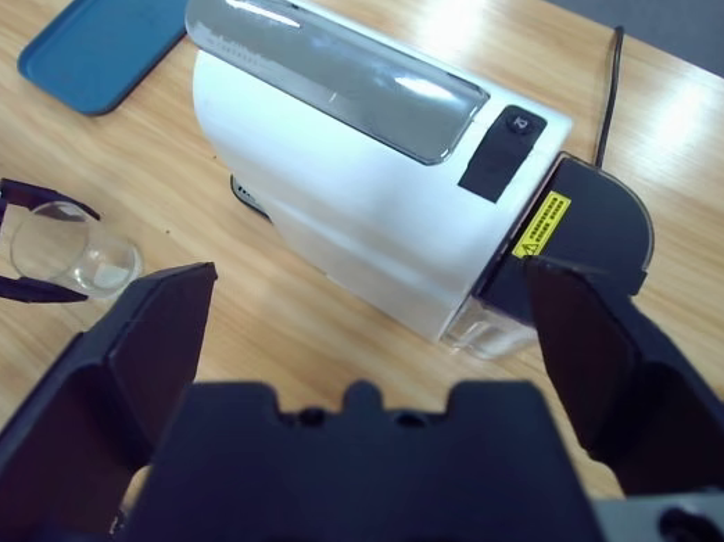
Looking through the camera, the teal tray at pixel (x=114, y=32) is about 51.8 cm away.
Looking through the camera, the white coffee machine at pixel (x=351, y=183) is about 21.1 cm away.
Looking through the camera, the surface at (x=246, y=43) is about 21.7 cm away.
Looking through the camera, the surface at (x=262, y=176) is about 26.0 cm away.
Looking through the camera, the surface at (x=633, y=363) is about 7.4 cm away.
